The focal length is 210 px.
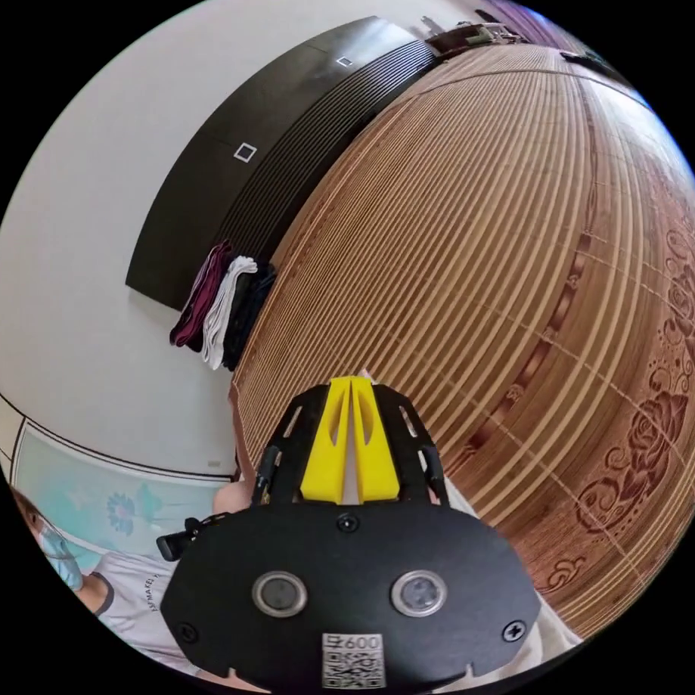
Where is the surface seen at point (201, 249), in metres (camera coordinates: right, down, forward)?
(-1.212, -0.820, 1.429)

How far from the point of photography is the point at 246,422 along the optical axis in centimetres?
79.8

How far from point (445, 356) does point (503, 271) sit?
159mm

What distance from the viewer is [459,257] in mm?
320

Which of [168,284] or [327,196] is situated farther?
[168,284]

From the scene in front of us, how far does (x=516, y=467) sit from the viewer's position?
0.180 metres

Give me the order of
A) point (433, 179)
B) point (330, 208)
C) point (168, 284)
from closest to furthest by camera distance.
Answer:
1. point (433, 179)
2. point (330, 208)
3. point (168, 284)

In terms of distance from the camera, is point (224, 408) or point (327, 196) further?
point (224, 408)

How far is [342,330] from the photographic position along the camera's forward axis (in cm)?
50.0

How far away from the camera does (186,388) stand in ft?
6.890

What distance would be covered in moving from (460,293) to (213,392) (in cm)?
281.9

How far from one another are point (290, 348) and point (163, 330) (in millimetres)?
1953

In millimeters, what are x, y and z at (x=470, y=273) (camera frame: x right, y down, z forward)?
(197, -120, 300)

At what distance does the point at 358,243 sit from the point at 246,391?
752mm

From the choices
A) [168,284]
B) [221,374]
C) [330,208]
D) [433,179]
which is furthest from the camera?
[221,374]

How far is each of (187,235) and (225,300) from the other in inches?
41.38

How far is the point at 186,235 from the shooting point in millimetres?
1309

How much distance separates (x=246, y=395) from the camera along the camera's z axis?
85.9 centimetres

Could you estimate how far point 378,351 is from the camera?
1.314 ft

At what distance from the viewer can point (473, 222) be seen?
1.013ft

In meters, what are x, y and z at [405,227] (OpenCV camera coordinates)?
(0.133, -0.275, 0.436)

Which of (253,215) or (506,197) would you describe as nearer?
(506,197)

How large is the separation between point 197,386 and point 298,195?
7.604 feet
